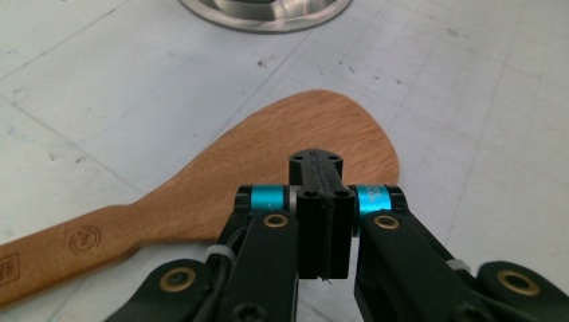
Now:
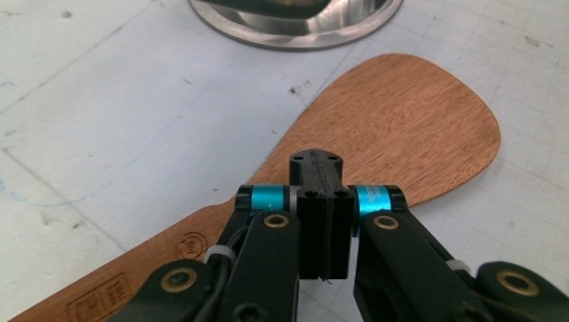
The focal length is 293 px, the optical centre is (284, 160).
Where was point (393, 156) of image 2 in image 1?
[336, 108]
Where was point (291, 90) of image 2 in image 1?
[259, 63]
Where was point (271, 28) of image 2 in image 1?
[243, 14]
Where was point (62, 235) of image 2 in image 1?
[66, 167]
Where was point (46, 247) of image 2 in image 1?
[53, 176]
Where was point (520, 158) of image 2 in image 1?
[435, 115]
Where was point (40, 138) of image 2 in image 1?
[45, 95]
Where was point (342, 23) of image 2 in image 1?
[303, 12]
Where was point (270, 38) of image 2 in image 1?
[242, 22]
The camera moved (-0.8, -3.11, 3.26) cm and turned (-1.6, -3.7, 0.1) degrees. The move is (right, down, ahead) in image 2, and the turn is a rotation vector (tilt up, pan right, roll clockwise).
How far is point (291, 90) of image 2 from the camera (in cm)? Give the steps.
In image 1: (259, 63)
Lens distortion: small
Corrected for the turn = (259, 63) rotated by (1.6, 3.7, -0.1) degrees = (278, 54)
Parallax in y = 54 - 90 = -36 px
Pixels from centre = 54 - 160 = -106 px
Depth = (focal length * move down - pixels from centre * move ahead) / parallax = (293 * (-3.11) - (-106) * 3.26) / (-36) = (-911.23 - (-345.56)) / (-36) = -565.67 / (-36) = 15.7 cm
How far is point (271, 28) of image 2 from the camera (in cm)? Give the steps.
In image 1: (243, 14)
Lens distortion: small
Corrected for the turn = (243, 14) rotated by (1.6, 3.7, -0.1) degrees = (261, 5)
Parallax in y = 5 - 28 = -23 px
Pixels from centre = 5 - 160 = -155 px
Depth = (focal length * move down - pixels from centre * move ahead) / parallax = (293 * (-3.11) - (-155) * 3.26) / (-23) = (-911.23 - (-505.3)) / (-23) = -405.93 / (-23) = 17.6 cm
